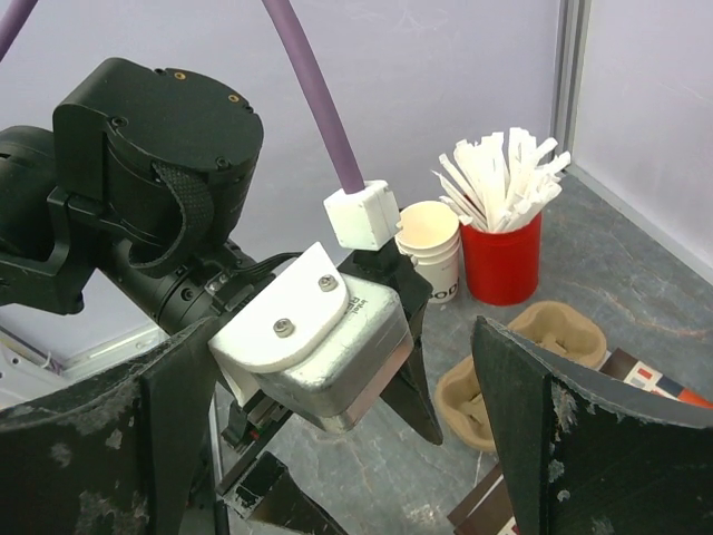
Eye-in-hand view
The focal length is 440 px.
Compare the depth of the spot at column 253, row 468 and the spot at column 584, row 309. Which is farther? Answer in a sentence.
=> I think the spot at column 584, row 309.
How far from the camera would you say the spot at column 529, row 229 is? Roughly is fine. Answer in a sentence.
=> It's about 21 inches away.
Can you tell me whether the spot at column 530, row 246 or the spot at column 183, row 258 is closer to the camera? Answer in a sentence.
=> The spot at column 183, row 258 is the nearer one.
